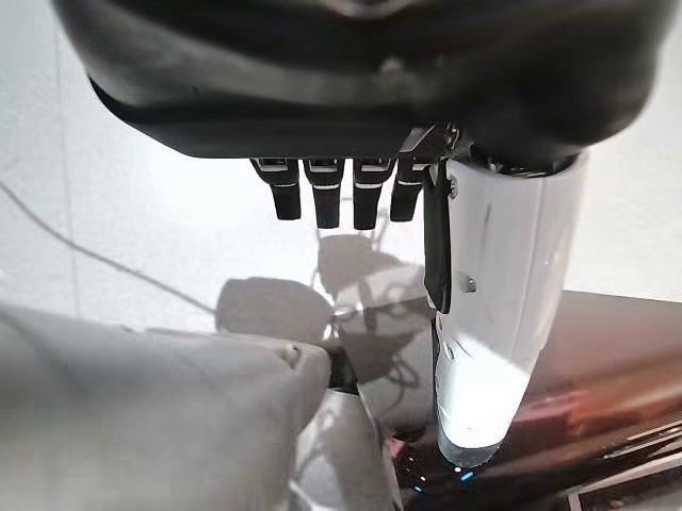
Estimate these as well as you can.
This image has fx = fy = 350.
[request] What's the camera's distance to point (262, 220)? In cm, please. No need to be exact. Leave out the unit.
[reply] 55
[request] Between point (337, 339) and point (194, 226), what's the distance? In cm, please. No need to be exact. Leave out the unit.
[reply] 28
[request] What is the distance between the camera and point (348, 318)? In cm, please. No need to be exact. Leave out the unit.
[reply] 51
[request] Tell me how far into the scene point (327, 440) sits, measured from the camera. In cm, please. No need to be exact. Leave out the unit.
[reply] 50
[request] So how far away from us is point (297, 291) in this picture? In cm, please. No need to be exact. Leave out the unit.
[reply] 53
